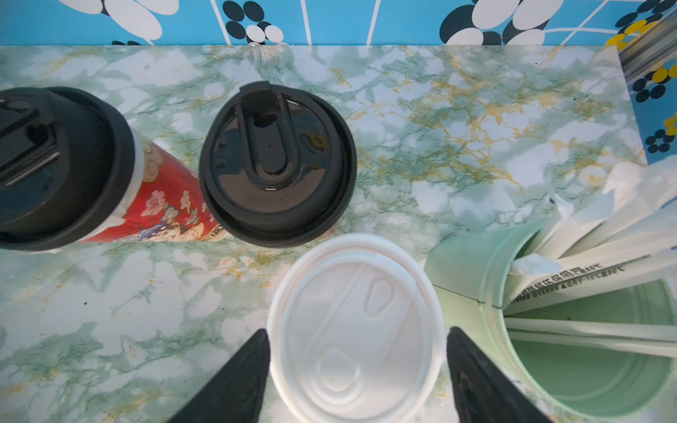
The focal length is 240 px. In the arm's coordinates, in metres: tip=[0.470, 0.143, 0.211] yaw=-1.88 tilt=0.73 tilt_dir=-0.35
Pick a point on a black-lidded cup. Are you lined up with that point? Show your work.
Black-lidded cup: pixel (278, 159)
Going straight down, the gripper lands at: (351, 332)
Gap right in the picture ≈ -0.038 m
Gap up in the picture ≈ 0.077 m
Picture right, in the arm's axes = (cos(yaw), sin(yaw)) = (cos(-1.88), sin(-1.88)) = (-0.304, -0.953)
Picture up, in the arm's axes = (-sin(yaw), cos(yaw)) = (0.953, -0.304)
Move = gap right · picture right + gap up · picture up = -0.038 · (-0.304, -0.953) + 0.077 · (0.953, -0.304) = (0.085, 0.013) m
Target = tip + move = (0.470, 0.143) + (0.085, 0.013) = (0.555, 0.156) m
Distance to move = √(0.085² + 0.013²) = 0.086 m
Lined up (within 0.02 m)? 0.086 ≥ 0.02, so no
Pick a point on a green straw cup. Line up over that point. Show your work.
Green straw cup: pixel (600, 384)
Going straight down, the gripper lands at: (351, 332)
Gap right in the picture ≈ 0.160 m
Gap up in the picture ≈ -0.037 m
Picture right, in the arm's axes = (cos(yaw), sin(yaw)) = (cos(-1.88), sin(-1.88)) = (-0.304, -0.953)
Picture up, in the arm's axes = (-sin(yaw), cos(yaw)) = (0.953, -0.304)
Move = gap right · picture right + gap up · picture up = 0.160 · (-0.304, -0.953) + (-0.037) · (0.953, -0.304) = (-0.084, -0.141) m
Target = tip + move = (0.470, 0.143) + (-0.084, -0.141) = (0.386, 0.002) m
Distance to move = √((-0.084)² + (-0.141)²) = 0.164 m
Already lined up (within 0.02 m)? 0.164 ≥ 0.02, so no
